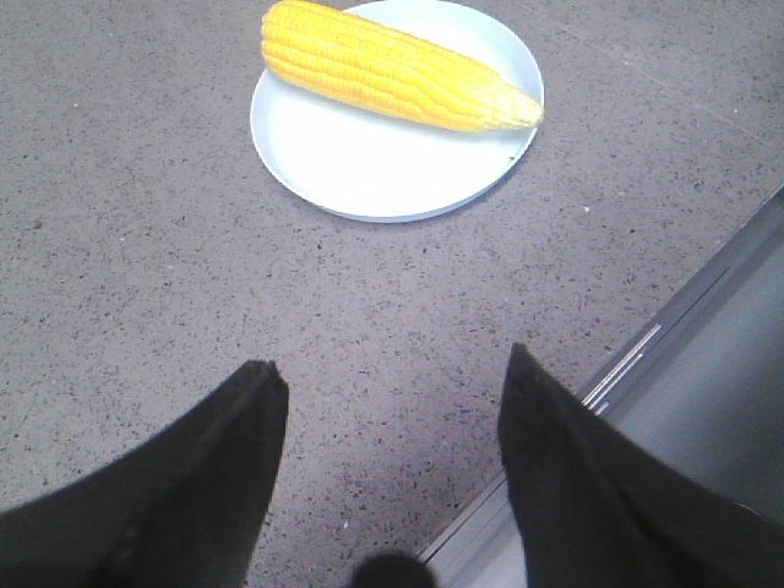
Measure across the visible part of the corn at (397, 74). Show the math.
Actual span ≈ 17.8 cm
Edge pixels: (262, 28), (538, 123)
Apparent span = √((538 − 262)² + (123 − 28)²) = 292 px
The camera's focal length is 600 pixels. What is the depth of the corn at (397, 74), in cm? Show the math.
Distance = focal length × actual span / apparent span = 600 × 17.8 / 292 = 36.6 cm
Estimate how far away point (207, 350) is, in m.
0.32
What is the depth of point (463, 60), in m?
0.34
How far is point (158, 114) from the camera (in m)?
0.42
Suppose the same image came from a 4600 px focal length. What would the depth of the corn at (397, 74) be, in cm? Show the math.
Distance = focal length × actual span / apparent span = 4600 × 17.8 / 292 = 280.4 cm
